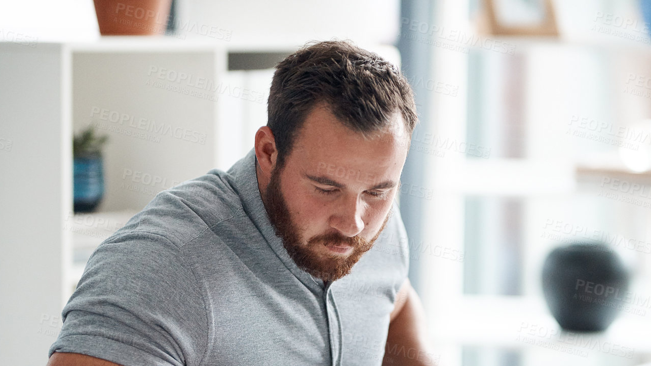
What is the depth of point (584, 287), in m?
3.750
